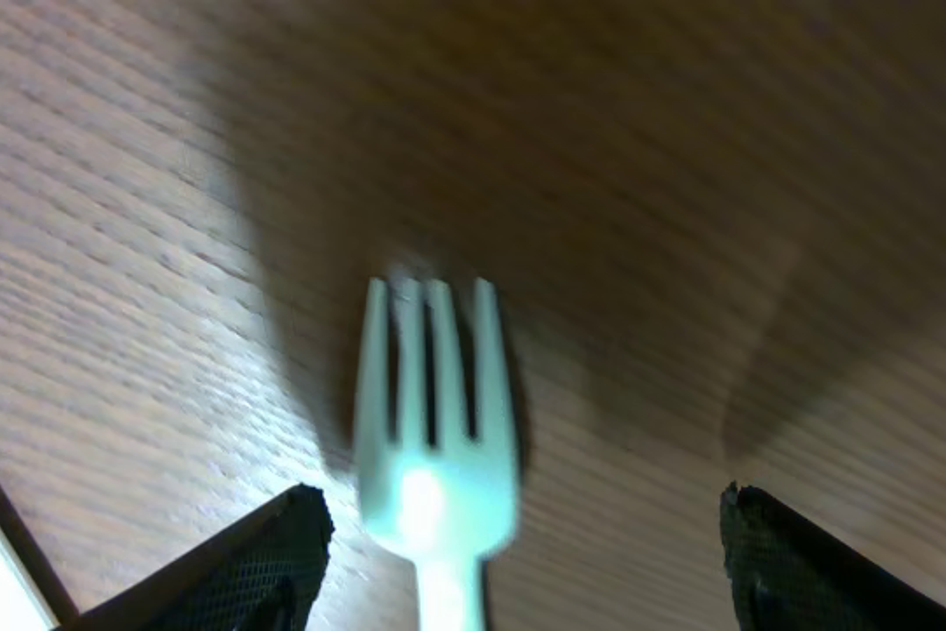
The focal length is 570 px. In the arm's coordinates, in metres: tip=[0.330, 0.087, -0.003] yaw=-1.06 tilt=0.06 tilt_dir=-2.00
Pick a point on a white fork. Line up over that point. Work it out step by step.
White fork: pixel (438, 489)
Going straight down, the gripper lands at: (513, 517)
Error right in the picture ≈ -0.011 m
Error up in the picture ≈ 0.009 m
Picture right, in the arm's axes = (cos(yaw), sin(yaw)) = (cos(-1.06), sin(-1.06)) = (0.489, -0.872)
Picture up, in the arm's axes = (-sin(yaw), cos(yaw)) = (0.872, 0.489)
Move = error right × picture right + error up × picture up = -0.011 × (0.489, -0.872) + 0.009 × (0.872, 0.489) = (0.002, 0.014) m
New position = tip + move = (0.330, 0.087) + (0.002, 0.014) = (0.332, 0.101) m
Length of the move = √(0.002² + 0.014²) = 0.014 m
Lined up already (within 0.02 m)? 0.014 < 0.02, so yes
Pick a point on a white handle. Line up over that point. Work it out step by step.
White handle: pixel (451, 589)
Going straight down, the gripper lands at: (513, 517)
Error right in the picture ≈ -0.012 m
Error up in the picture ≈ -0.031 m
Picture right, in the arm's axes = (cos(yaw), sin(yaw)) = (cos(-1.06), sin(-1.06)) = (0.489, -0.872)
Picture up, in the arm's axes = (-sin(yaw), cos(yaw)) = (0.872, 0.489)
Move = error right × picture right + error up × picture up = -0.012 × (0.489, -0.872) + (-0.031) × (0.872, 0.489) = (-0.033, -0.005) m
New position = tip + move = (0.330, 0.087) + (-0.033, -0.005) = (0.297, 0.082) m
Length of the move = √((-0.033)² + (-0.005)²) = 0.033 m
Lined up already (within 0.02 m)? 0.033 ≥ 0.02, so no
